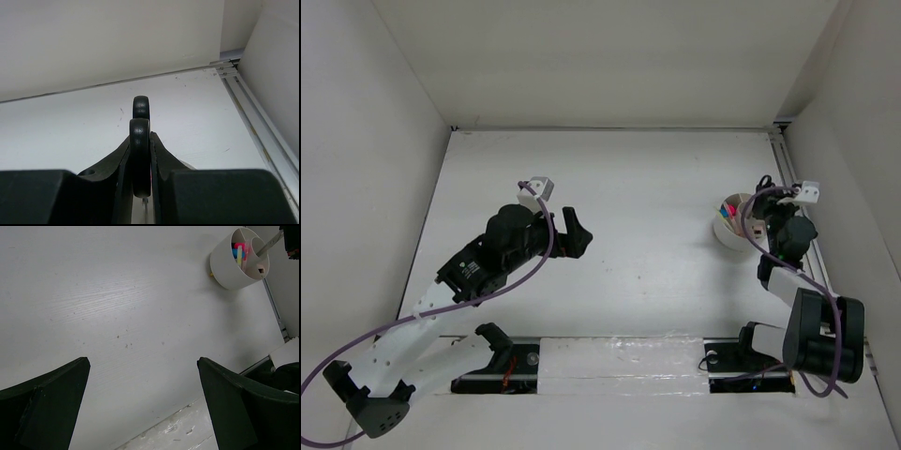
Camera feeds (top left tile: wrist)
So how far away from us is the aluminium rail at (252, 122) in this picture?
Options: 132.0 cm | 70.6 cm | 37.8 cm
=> 37.8 cm
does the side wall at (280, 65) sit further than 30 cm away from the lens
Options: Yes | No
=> Yes
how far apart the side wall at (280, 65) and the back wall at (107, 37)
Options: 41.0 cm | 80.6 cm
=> 41.0 cm
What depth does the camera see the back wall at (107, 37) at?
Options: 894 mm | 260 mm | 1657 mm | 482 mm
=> 482 mm
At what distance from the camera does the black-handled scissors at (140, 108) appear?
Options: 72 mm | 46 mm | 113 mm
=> 113 mm
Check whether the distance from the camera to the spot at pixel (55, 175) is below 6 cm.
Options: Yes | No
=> Yes
